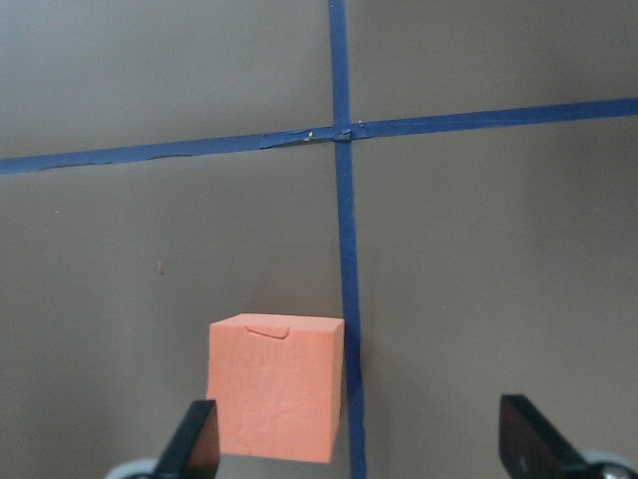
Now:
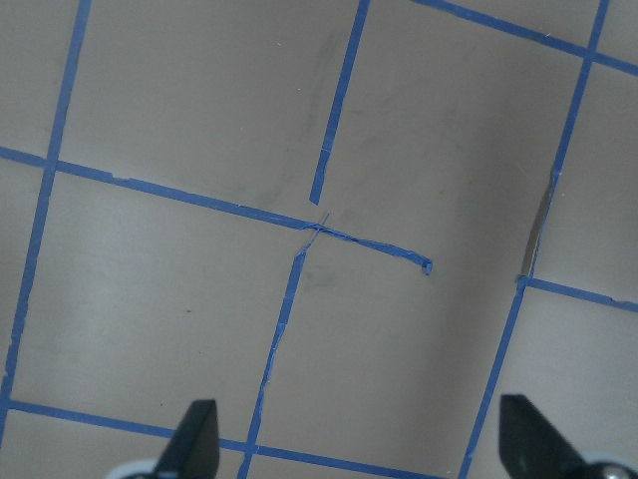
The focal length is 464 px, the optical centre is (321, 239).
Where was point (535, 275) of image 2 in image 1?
out of view
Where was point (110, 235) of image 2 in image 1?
out of view
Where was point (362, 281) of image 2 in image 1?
out of view
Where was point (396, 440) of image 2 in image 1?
out of view
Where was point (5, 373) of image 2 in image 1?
out of view
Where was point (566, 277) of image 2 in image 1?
out of view
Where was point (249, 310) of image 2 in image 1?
out of view
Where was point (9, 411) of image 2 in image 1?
out of view
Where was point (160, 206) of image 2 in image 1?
out of view
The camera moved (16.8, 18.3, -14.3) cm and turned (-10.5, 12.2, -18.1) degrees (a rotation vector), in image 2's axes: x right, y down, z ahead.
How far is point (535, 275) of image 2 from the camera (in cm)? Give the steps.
In image 1: out of view, so can't triangulate
Depth by eye ≈ 49.3 cm
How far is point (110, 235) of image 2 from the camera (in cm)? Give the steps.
In image 1: out of view, so can't triangulate
Depth by eye ≈ 44.1 cm
